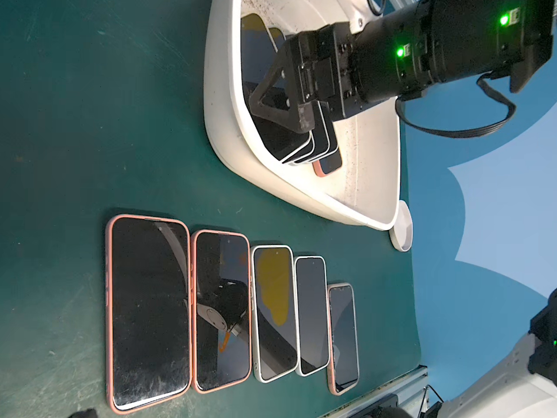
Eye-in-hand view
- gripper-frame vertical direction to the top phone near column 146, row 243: down
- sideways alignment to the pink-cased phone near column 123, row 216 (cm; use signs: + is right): -9.4
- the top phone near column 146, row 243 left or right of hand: left
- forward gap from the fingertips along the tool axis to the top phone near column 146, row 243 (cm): 15.9
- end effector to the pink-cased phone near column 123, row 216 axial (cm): 15.7
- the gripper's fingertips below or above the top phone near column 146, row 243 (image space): below
